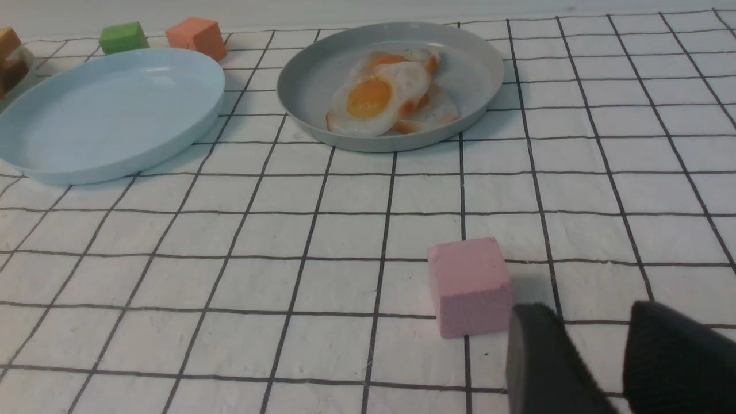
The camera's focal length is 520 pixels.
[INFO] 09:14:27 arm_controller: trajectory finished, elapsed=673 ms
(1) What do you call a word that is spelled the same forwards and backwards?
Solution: A word that reads the same in both directions is called a palindrome.
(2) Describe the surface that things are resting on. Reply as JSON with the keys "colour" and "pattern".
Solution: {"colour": "white", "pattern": "grid of dark lines"}
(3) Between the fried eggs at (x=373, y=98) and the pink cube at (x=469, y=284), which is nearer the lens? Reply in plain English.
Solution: Comparing the pink cube at (x=469, y=284) and the fried eggs at (x=373, y=98), the smaller distance from the camera belongs to the pink cube.
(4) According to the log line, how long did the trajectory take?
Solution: The trajectory took 673 ms.
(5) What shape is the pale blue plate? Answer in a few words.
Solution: Round and shallow
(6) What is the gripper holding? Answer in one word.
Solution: Nothing
